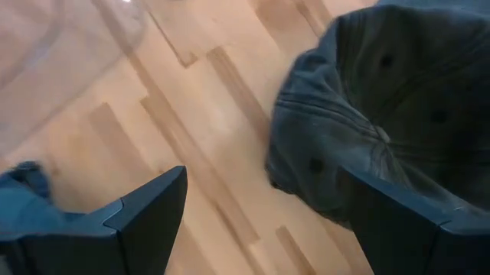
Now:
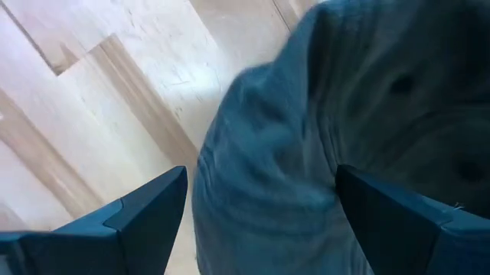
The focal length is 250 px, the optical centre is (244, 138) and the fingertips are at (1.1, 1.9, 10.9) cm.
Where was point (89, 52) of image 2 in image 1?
[206, 54]
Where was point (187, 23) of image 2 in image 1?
[263, 39]
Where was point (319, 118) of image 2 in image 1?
[343, 80]
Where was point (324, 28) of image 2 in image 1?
[341, 27]
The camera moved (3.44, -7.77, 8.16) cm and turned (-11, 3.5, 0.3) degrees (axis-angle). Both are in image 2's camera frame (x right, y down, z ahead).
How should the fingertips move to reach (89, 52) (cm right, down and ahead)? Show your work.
Match in image 1: (206, 54)
Lens distortion: small
Without the rotation = (206, 54) rotated by (11, -3.5, -0.3) degrees = (185, -5)
Shift in x = 185 - 89 = 96 px
Pixels from centre = 185 - 244 = -59 px
Depth = (focal length × move right - pixels from centre × move ahead) / shift = (250 × 3.44 - (-59) × 8.16) / 96 = (860 - (-481.44)) / 96 = 1341.44 / 96 = 14.0 cm
Right of the camera = (x - centre x) × depth / focal length = (89 - 244) × 14.0 / 250 = -8.7 cm
Down from the camera = (y - centre y) × depth / focal length = (52 - 138) × 14.0 / 250 = -4.8 cm
Offset = (right, down, depth) - fingertips = (-8.7, -4.8, 14.0) - (1.1, 1.9, 10.9) = (-9.8, -6.7, 3.1) cm
Would closing now pinch that exact spot? no
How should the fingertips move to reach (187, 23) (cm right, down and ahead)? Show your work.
Match in image 1: (263, 39)
Lens distortion: small
Without the rotation = (263, 39) rotated by (11, -3.5, -0.3) degrees = (248, -22)
Shift in x = 248 - 187 = 61 px
Pixels from centre = 248 - 244 = 4 px
Depth = (focal length × move right - pixels from centre × move ahead) / shift = (250 × 3.44 - 4 × 8.16) / 61 = (860 - 32.64) / 61 = 827.36 / 61 = 13.6 cm
Right of the camera = (x - centre x) × depth / focal length = (187 - 244) × 13.6 / 250 = -3.1 cm
Down from the camera = (y - centre y) × depth / focal length = (23 - 138) × 13.6 / 250 = -6.3 cm
Offset = (right, down, depth) - fingertips = (-3.1, -6.3, 13.6) - (1.1, 1.9, 10.9) = (-4.2, -8.2, 2.7) cm
Would closing now pinch that exact spot? no
